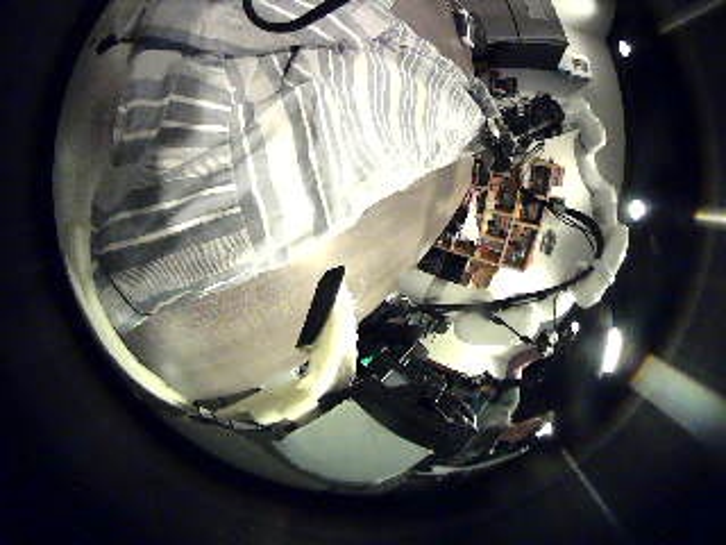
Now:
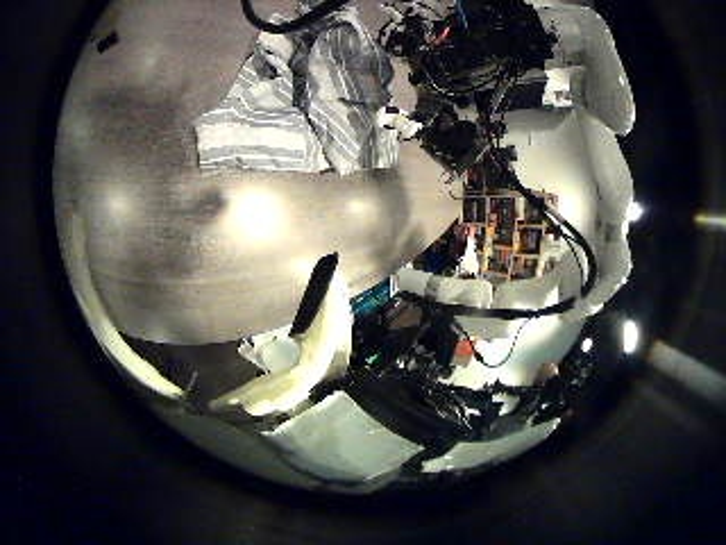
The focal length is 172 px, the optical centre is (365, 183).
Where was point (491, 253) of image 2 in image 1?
[491, 217]
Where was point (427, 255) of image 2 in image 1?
hidden
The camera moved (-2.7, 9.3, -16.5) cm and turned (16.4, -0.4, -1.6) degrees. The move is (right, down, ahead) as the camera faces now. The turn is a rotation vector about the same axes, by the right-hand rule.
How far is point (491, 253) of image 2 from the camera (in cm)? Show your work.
Same point in image 1: (491, 217)
Lens distortion: too large to triangulate
Depth ≈ 189.2 cm
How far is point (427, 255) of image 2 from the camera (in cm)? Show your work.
Same point in image 1: hidden, so can't triangulate
Depth ≈ 226.4 cm
